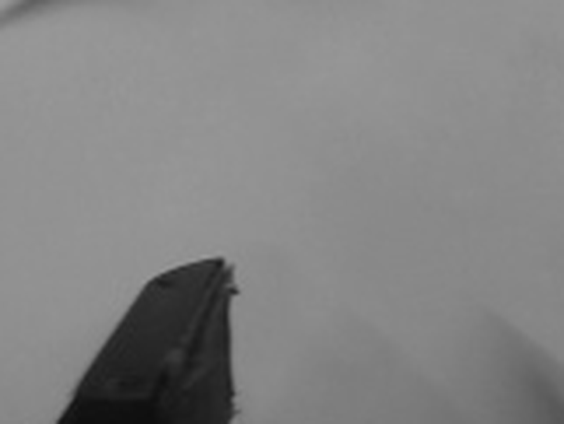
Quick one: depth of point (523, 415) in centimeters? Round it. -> 11
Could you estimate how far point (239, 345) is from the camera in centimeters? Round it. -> 12
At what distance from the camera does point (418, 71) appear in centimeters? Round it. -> 15
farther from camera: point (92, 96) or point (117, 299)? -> point (92, 96)
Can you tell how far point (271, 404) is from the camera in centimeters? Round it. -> 12
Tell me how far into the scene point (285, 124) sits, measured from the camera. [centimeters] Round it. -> 14
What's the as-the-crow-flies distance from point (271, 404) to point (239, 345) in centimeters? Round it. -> 1
